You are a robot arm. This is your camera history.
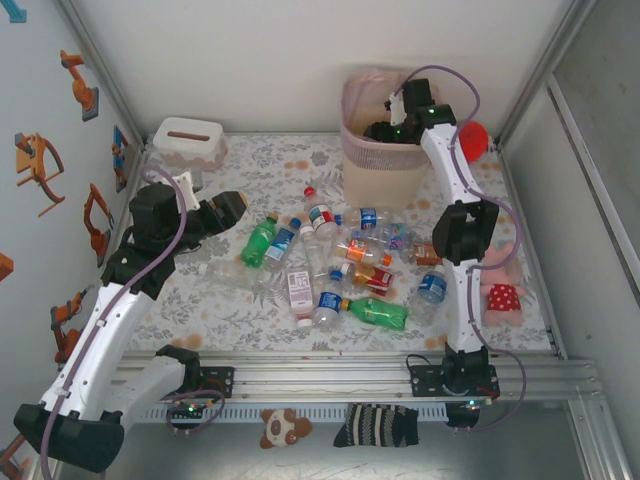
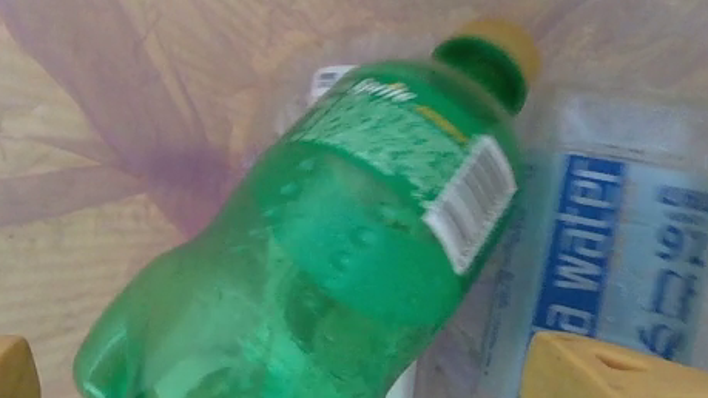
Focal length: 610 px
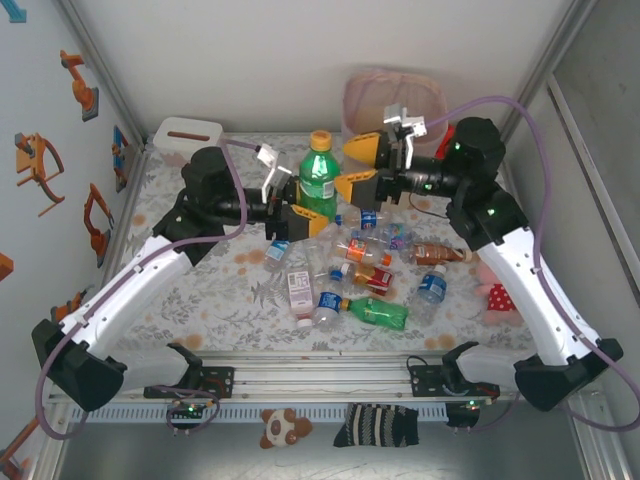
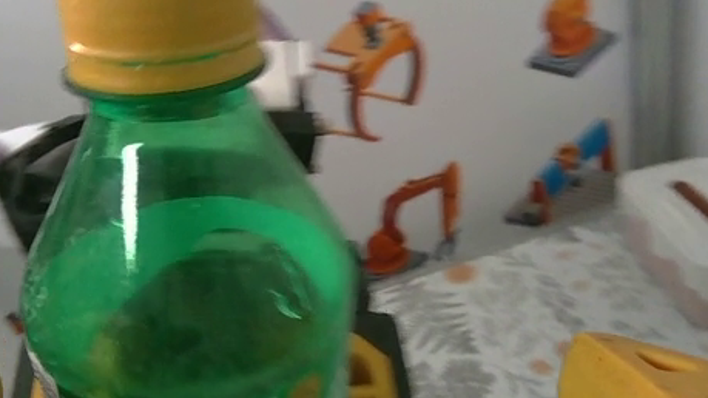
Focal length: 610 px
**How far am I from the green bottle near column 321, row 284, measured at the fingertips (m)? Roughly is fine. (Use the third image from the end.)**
0.02

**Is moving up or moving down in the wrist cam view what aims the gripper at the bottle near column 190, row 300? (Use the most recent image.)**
up

